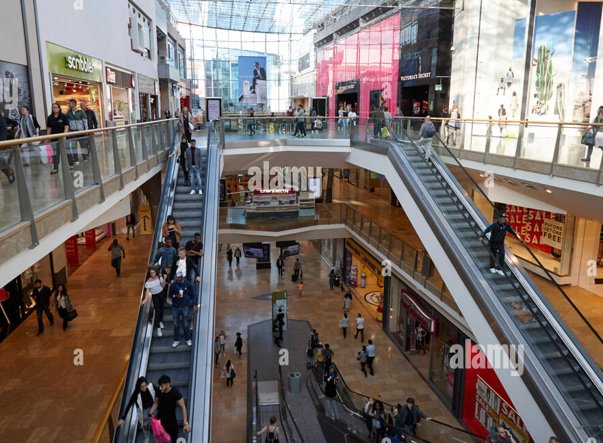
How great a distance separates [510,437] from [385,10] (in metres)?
22.0

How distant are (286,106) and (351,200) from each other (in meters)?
18.8

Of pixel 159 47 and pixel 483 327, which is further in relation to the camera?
pixel 159 47

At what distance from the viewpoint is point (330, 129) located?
51.5ft

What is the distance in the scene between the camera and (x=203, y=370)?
19.6 ft

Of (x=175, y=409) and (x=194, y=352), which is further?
(x=194, y=352)

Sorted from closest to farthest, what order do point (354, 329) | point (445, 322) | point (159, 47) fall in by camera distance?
point (445, 322) → point (354, 329) → point (159, 47)

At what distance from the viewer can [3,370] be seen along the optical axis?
10069 mm

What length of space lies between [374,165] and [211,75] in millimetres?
28554

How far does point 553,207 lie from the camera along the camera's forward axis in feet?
38.0

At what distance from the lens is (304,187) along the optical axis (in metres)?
24.5

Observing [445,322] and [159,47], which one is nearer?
[445,322]

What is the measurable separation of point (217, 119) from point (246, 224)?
6420mm

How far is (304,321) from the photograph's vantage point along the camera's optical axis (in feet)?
56.6

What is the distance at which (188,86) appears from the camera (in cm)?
3847

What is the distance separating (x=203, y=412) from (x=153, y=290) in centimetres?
188

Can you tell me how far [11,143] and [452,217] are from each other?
24.7 ft

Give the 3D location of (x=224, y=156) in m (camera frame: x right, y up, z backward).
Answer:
(-2.67, 2.27, -14.72)

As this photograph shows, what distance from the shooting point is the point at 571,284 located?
14.8m

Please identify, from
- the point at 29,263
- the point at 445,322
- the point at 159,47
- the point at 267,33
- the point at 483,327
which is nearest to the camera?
the point at 29,263

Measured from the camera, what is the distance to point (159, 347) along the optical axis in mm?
6378

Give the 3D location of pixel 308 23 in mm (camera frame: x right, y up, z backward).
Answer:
(521, 16271, -34873)

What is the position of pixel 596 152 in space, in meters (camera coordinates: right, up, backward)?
(5.51, 1.30, -8.23)
